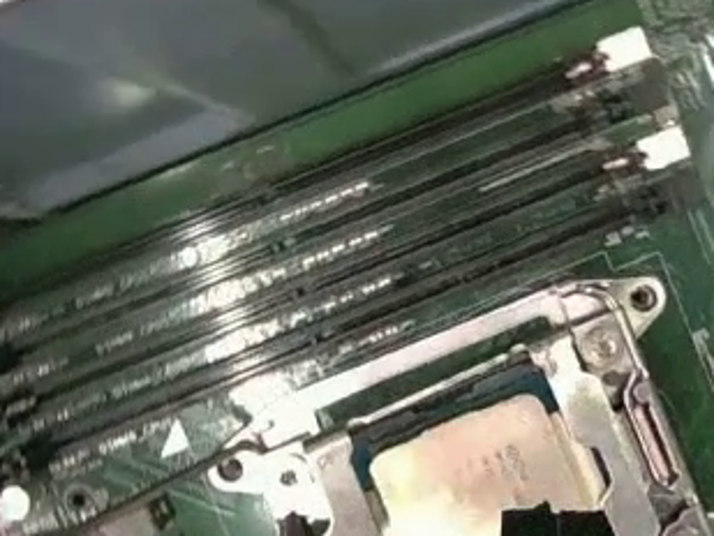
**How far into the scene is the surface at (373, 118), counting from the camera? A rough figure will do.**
Maybe 8 in.

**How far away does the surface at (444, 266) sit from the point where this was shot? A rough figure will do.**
Depth: 8 in.

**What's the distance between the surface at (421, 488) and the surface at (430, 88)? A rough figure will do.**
I get 3 in.

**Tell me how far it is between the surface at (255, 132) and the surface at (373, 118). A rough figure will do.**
Best guess: 1 in.

